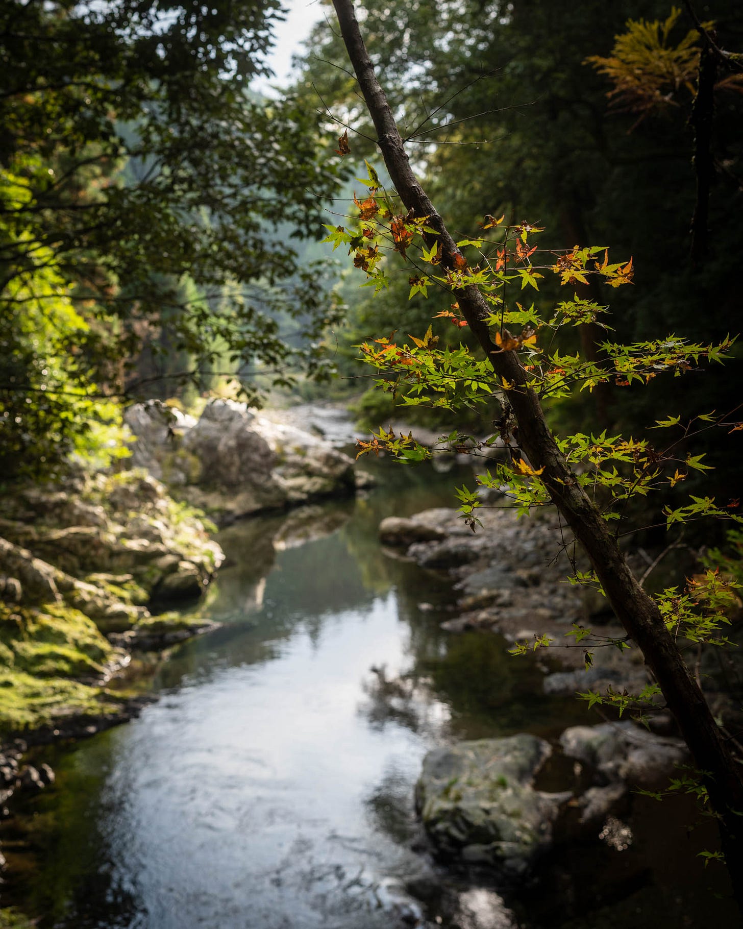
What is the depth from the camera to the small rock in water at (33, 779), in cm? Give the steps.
Edges: (17, 781), (45, 781)
Real size across the view ≈ 28.5 cm
Size in pixels = 45 - 17 = 28 px
Focal length ≈ 630 px
Depth = focal length · real size / size in pixels = 630 · 28.5 / 28 = 641.2 cm
